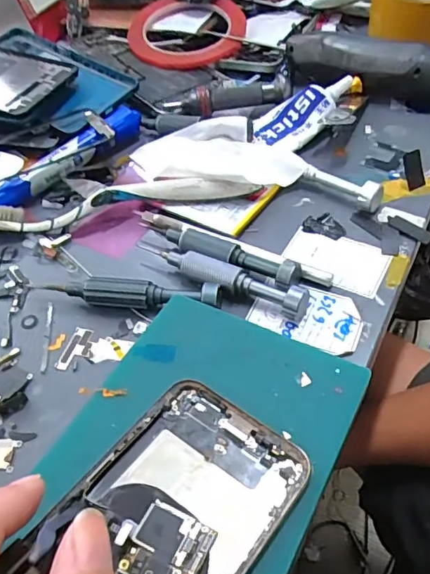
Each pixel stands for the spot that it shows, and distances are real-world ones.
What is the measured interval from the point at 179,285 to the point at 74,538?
0.544 ft

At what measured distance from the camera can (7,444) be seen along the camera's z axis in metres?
0.233

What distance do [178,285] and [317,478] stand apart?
0.461 ft

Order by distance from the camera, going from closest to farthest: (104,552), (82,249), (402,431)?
1. (104,552)
2. (82,249)
3. (402,431)

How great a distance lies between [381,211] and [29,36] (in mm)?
358

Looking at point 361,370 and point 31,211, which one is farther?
point 31,211

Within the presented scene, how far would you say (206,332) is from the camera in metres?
0.250

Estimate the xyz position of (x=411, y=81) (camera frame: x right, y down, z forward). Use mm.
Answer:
(152, -159, 390)

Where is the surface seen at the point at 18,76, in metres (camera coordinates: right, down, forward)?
(-0.156, -0.168, 0.424)

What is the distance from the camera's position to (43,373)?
259mm

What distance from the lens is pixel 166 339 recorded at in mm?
248

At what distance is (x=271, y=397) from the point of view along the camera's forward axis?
0.724ft

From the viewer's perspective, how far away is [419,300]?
630 millimetres

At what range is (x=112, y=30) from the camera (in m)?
0.503

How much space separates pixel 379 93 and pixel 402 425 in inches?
11.47

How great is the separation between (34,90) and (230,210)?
197mm

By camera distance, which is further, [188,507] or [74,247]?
[74,247]

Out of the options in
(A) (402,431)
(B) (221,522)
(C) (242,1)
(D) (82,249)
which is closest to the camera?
(B) (221,522)

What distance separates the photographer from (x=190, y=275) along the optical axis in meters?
0.288

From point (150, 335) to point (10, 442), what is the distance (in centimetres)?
7.8

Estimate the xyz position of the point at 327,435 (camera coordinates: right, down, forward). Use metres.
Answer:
(0.047, 0.062, 0.206)

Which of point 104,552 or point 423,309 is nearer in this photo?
point 104,552

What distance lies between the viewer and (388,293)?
10.87 inches
